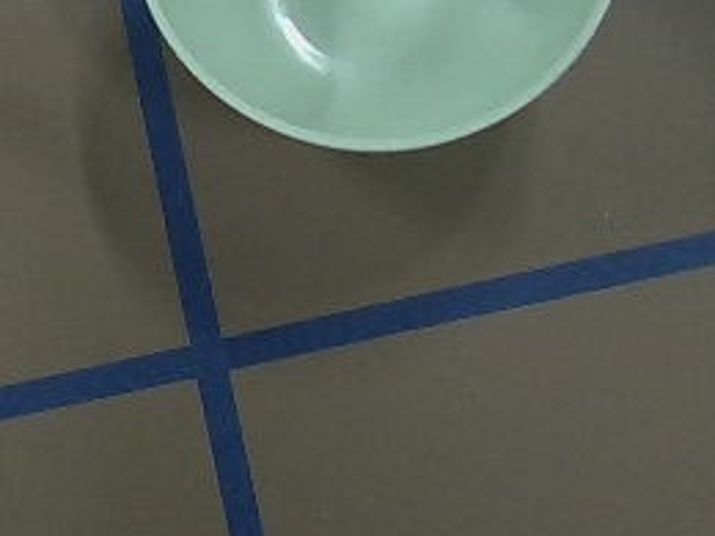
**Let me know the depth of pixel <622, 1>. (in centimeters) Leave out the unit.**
40.2

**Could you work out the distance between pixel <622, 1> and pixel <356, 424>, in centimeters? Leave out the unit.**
15.4

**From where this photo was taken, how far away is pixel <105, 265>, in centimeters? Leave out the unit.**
38.9

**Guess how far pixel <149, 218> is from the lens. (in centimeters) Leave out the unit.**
39.1

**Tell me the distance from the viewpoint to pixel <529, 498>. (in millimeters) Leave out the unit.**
383

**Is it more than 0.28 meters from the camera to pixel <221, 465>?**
yes

